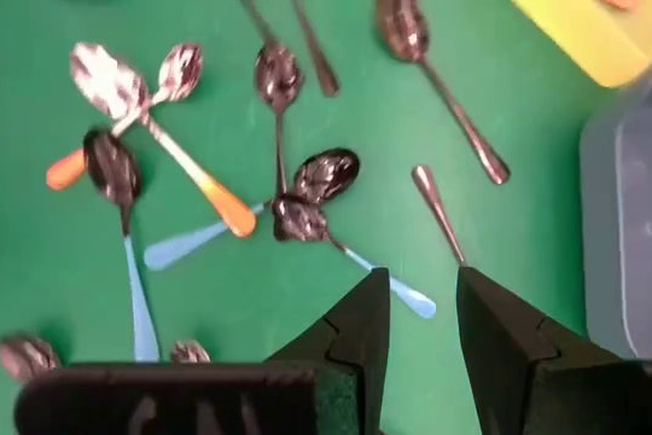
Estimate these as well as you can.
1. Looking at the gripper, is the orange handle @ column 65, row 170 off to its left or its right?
Left
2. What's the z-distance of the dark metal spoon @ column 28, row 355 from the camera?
About 30.6 centimeters
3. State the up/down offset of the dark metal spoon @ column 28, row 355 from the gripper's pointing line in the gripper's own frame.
Down by 15.2 centimeters
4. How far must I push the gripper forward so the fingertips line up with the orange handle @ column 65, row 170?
About 22.8 centimeters
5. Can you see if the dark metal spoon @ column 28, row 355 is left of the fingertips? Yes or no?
Yes
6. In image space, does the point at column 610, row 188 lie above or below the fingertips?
Above
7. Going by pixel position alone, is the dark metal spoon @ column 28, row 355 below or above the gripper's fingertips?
Below
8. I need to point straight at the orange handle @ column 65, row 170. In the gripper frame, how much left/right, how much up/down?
Left by 28.1 centimeters, down by 2.1 centimeters
